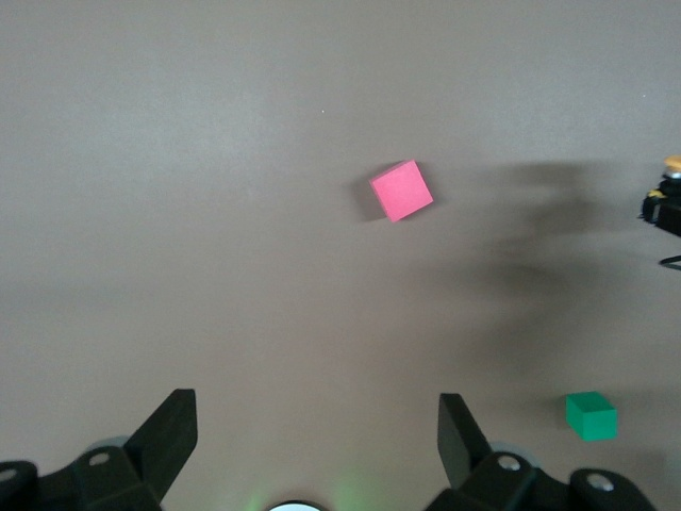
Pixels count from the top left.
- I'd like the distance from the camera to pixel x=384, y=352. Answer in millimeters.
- about 639 mm
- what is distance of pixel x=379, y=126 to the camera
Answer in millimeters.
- about 563 mm
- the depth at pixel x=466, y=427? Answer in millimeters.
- about 124 mm
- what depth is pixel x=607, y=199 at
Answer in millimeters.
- about 584 mm
